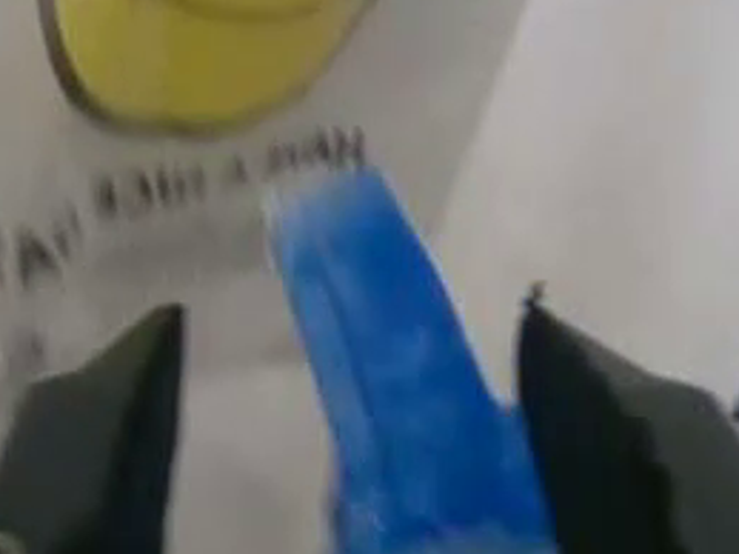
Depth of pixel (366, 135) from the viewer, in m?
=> about 0.42 m
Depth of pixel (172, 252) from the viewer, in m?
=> about 0.39 m
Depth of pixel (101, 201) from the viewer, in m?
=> about 0.34 m
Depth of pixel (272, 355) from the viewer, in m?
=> about 0.46 m
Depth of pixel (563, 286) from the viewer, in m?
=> about 0.57 m
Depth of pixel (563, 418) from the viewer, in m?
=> about 0.13 m
